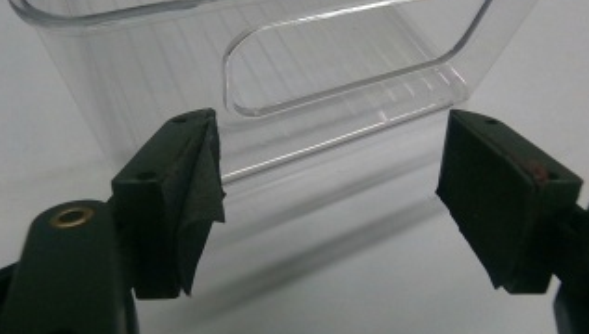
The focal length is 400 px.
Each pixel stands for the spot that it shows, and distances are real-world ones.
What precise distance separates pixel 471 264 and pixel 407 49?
0.110 meters

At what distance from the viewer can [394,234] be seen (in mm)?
148

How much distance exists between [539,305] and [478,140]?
8.7 cm

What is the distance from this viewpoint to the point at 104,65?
0.085m

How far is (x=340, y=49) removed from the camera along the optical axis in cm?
19.4

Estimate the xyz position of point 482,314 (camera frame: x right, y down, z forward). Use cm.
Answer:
(6.5, 5.1, 13.6)

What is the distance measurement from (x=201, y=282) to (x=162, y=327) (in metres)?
0.017

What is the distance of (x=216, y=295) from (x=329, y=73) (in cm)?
10.9

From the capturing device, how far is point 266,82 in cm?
17.7

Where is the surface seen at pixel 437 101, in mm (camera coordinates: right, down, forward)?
(66, -30, 183)

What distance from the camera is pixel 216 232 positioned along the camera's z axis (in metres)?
0.141

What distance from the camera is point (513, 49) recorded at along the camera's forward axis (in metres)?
0.213

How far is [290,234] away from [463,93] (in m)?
0.106

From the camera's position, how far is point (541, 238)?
0.076 metres

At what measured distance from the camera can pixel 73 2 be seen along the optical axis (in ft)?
0.625

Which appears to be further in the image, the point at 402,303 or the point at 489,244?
the point at 402,303

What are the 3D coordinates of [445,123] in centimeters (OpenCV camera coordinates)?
(6.8, -2.0, 17.9)

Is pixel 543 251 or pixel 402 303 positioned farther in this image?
pixel 402 303

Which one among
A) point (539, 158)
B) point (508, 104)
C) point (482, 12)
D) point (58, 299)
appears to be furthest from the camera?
point (508, 104)

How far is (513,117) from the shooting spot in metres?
0.186

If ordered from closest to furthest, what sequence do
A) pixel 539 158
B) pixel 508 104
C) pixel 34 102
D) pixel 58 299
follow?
pixel 58 299, pixel 539 158, pixel 34 102, pixel 508 104

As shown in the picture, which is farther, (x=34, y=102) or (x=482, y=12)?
(x=34, y=102)
